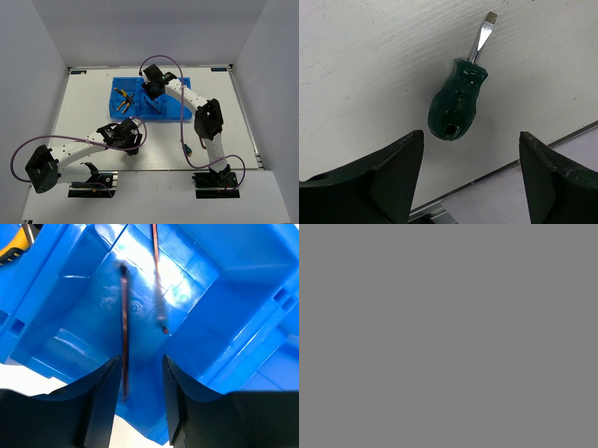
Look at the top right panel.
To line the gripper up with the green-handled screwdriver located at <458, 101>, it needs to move 9 mm left.
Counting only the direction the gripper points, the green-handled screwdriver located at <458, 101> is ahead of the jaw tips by 26 mm.
